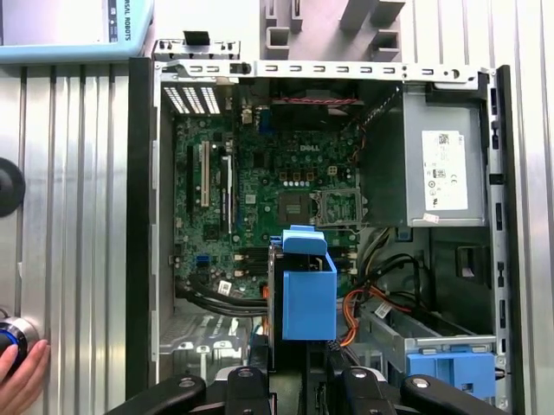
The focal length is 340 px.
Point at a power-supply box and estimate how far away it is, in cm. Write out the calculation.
Location: (437, 176)
Endpoints: (422, 84), (424, 225)
Span in pixels = √((424 - 422)² + (225 - 84)²) = 141 px
True span ≈ 14.0 cm
Distance from the camera = focal length × true span / span in pixels = 340 × 14.0 / 141 = 33.8 cm
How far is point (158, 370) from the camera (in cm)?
30.0
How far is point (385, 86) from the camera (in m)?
0.337
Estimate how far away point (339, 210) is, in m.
0.465
